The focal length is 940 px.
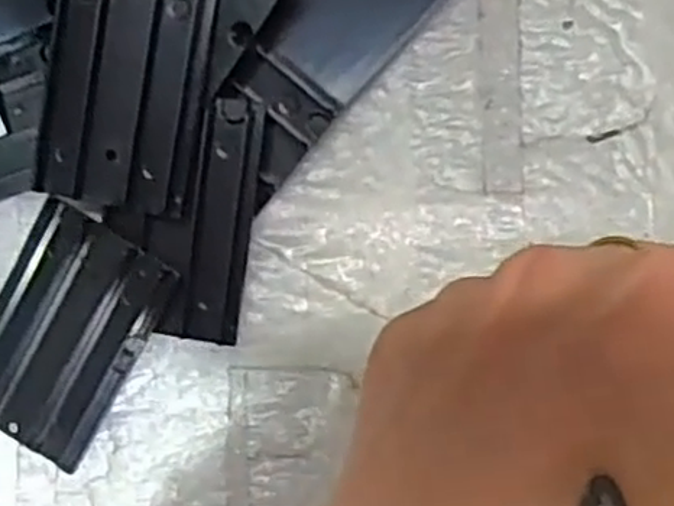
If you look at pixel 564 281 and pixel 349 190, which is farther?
pixel 349 190

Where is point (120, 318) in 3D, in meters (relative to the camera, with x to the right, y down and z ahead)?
(-0.049, 0.015, 0.212)

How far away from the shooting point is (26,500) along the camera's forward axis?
0.218 meters

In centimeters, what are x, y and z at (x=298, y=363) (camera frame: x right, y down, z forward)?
(-0.9, 2.6, 22.0)

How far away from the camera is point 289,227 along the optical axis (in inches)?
8.70

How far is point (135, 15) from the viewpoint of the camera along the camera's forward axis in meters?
0.205

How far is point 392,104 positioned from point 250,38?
3.7 cm

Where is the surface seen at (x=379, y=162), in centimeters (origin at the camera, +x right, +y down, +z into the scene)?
(1.0, -2.1, 22.4)

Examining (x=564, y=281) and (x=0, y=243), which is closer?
(x=564, y=281)

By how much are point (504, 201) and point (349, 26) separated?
5.4 centimetres

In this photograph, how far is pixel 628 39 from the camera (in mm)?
225

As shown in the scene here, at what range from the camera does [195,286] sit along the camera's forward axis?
0.693 ft

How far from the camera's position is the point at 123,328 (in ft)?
0.697

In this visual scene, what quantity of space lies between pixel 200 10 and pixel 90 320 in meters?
0.073

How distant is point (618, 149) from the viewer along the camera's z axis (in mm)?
224

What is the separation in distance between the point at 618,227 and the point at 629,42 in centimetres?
4.3

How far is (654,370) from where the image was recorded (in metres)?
0.146

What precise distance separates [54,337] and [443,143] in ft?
0.332

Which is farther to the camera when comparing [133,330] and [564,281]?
[133,330]

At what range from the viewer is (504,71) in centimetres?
22.6

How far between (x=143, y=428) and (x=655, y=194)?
13.1cm
